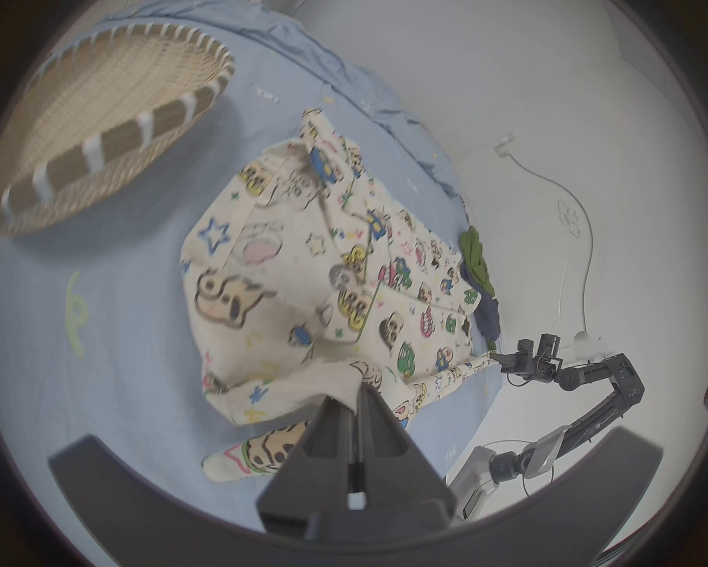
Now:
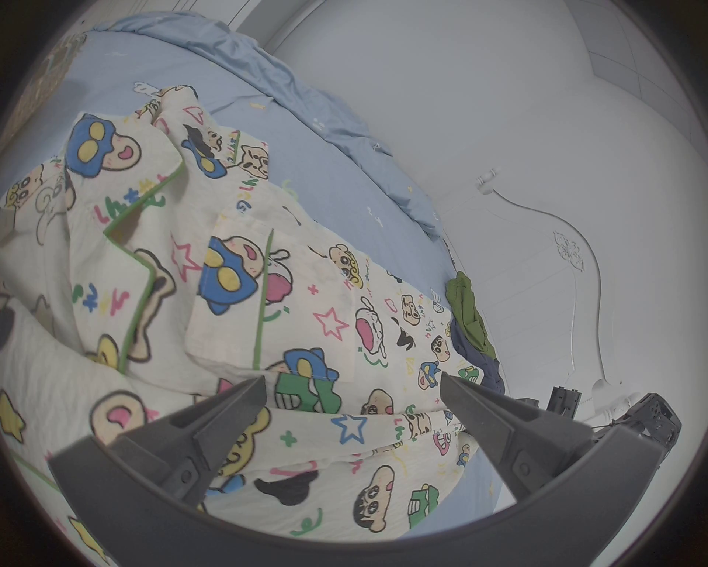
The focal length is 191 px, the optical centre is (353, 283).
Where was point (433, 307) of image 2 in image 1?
[448, 250]
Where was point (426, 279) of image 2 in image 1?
[445, 231]
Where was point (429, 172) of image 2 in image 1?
[449, 128]
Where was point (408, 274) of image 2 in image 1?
[433, 227]
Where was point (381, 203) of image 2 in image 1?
[414, 172]
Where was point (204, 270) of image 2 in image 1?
[371, 225]
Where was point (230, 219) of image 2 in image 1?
[371, 202]
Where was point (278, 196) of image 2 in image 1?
[382, 187]
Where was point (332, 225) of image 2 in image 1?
[395, 197]
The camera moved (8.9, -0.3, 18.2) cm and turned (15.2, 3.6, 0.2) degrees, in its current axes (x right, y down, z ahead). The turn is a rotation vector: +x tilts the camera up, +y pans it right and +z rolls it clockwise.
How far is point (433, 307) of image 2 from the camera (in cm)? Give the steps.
In image 1: (448, 250)
Lens distortion: too large to triangulate
Depth by eye ~ 36.0 cm
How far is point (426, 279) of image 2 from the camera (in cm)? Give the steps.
In image 1: (445, 231)
Lens distortion: too large to triangulate
Depth by eye ~ 42.9 cm
